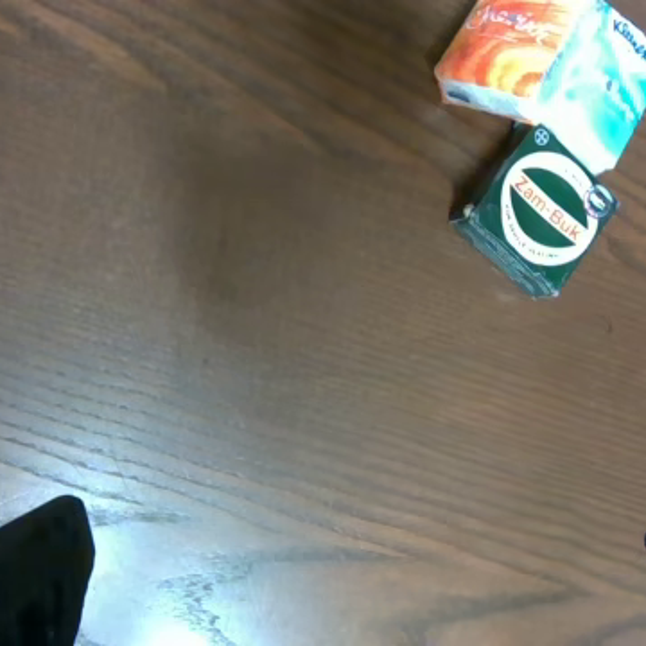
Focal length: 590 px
Q: How far is the dark green box seen at (533, 221) laterally from where the fingertips are?
A: right 8.3 cm
Q: how much further does the gripper need to advance to be level with the dark green box seen at (533, 221)
A: 20.7 cm
